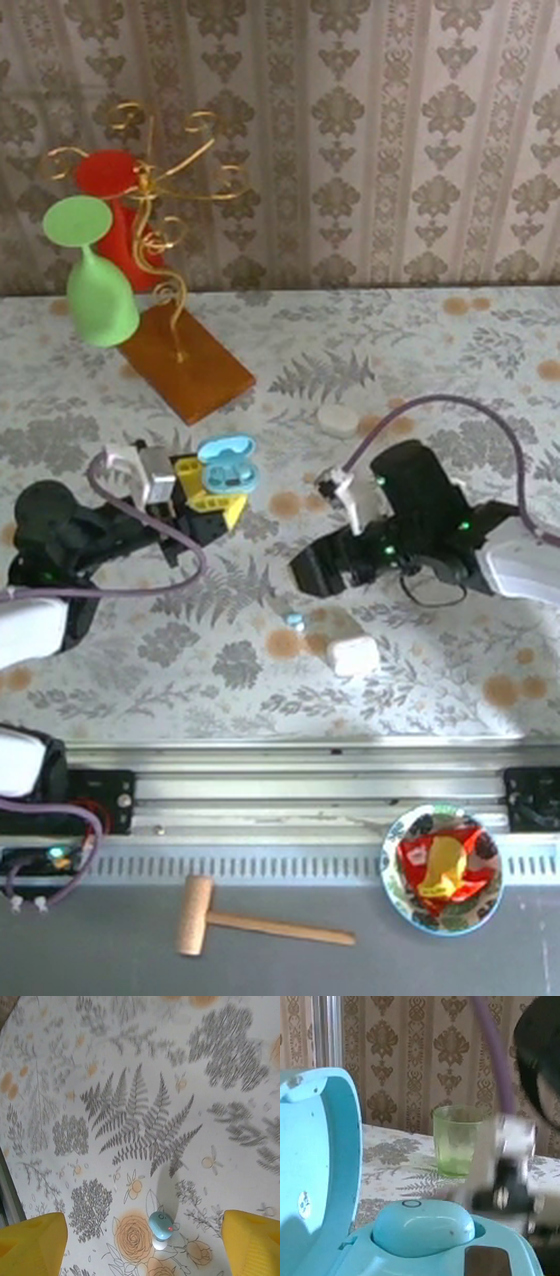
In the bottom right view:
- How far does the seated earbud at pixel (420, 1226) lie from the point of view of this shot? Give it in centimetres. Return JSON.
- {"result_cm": 8.9}
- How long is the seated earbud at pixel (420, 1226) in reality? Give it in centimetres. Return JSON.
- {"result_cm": 2.2}
